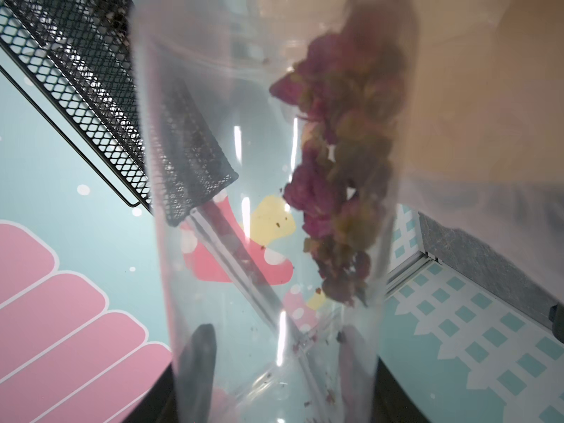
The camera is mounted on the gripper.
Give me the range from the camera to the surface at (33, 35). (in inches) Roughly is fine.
9 in
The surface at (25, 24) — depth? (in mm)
234 mm
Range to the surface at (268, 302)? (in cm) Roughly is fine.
10 cm
